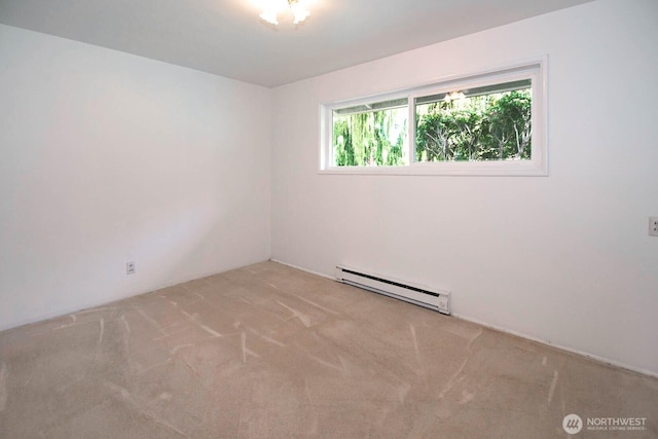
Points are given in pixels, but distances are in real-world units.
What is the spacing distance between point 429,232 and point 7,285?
11.5 ft

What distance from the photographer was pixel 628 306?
6.65 ft

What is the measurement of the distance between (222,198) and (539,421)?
3531 millimetres

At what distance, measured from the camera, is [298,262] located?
413cm

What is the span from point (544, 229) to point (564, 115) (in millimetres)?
804

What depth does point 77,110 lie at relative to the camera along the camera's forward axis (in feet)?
8.98

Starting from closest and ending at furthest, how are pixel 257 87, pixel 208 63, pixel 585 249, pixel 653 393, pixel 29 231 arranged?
pixel 653 393
pixel 585 249
pixel 29 231
pixel 208 63
pixel 257 87

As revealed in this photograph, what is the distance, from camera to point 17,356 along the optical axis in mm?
2123

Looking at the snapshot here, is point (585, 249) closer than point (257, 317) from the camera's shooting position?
Yes

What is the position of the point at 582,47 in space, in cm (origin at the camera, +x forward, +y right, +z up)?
(209, 168, 114)

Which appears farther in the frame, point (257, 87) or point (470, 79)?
point (257, 87)

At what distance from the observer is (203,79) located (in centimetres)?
355

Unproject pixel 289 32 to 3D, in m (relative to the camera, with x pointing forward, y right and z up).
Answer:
(2.53, -0.32, 1.51)

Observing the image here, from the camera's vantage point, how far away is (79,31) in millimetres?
2494

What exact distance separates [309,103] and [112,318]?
9.84 feet

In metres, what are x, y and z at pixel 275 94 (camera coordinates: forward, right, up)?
(4.23, -0.73, 1.69)

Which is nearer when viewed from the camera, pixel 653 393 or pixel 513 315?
pixel 653 393

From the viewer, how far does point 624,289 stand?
203 cm

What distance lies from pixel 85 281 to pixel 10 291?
1.59 ft

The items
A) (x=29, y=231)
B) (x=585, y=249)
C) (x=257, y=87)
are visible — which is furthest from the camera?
(x=257, y=87)

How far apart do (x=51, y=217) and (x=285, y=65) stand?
8.40 ft

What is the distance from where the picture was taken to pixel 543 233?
230cm

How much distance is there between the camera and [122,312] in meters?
2.81
